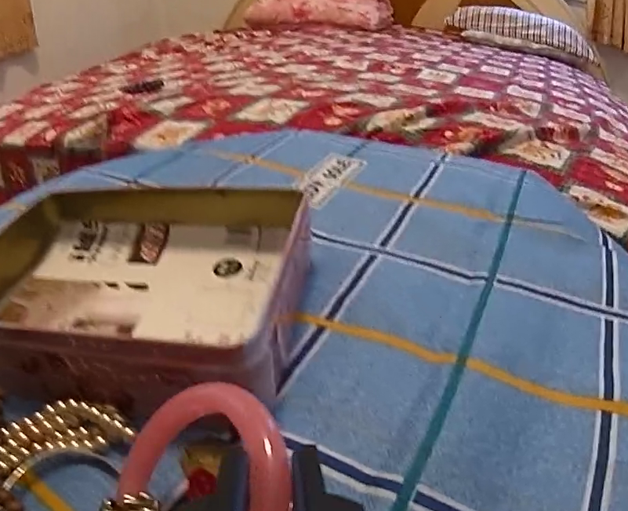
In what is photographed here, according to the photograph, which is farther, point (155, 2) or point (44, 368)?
point (155, 2)

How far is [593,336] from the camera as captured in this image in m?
0.235

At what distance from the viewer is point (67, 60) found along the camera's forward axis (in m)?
2.138

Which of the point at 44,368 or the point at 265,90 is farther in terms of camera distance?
the point at 265,90

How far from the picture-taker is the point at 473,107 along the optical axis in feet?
2.137

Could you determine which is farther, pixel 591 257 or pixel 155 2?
pixel 155 2

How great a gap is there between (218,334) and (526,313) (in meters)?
0.173

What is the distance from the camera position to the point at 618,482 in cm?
15.6

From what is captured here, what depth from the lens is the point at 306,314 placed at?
267 millimetres

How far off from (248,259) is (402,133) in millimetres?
309

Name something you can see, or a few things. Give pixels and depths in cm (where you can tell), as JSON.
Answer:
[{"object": "pink bangle", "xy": [201, 424]}, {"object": "bench", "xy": [515, 416], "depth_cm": 19.4}]

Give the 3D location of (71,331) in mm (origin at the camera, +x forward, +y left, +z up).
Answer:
(181, 101, -29)

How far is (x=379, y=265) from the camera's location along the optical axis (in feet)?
0.997

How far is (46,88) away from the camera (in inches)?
44.69

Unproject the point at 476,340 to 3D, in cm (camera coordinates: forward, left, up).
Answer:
(24.0, -8.6, -4.2)

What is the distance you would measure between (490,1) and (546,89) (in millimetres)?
1299

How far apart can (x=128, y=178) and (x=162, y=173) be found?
0.032 metres

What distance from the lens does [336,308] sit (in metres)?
0.269
